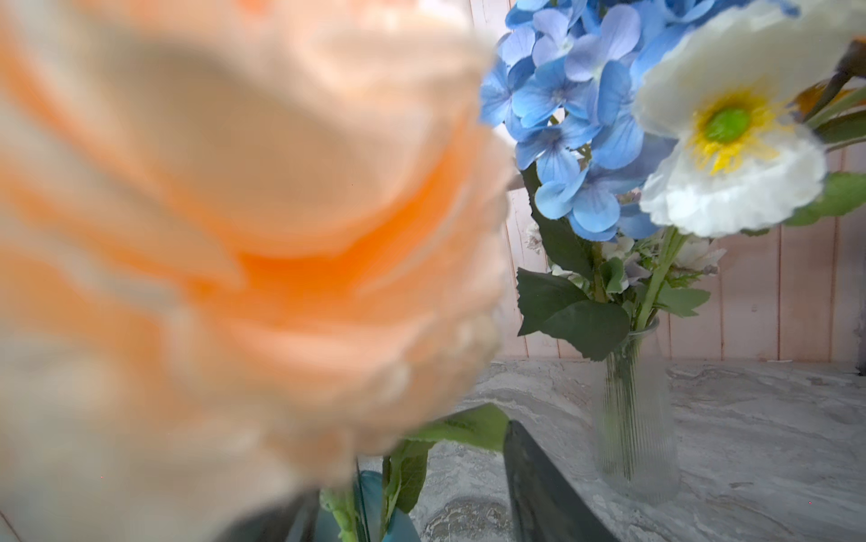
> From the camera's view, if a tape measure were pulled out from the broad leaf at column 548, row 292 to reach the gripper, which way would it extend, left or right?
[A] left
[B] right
[A]
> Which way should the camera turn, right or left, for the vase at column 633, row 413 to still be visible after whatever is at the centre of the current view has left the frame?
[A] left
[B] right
[B]
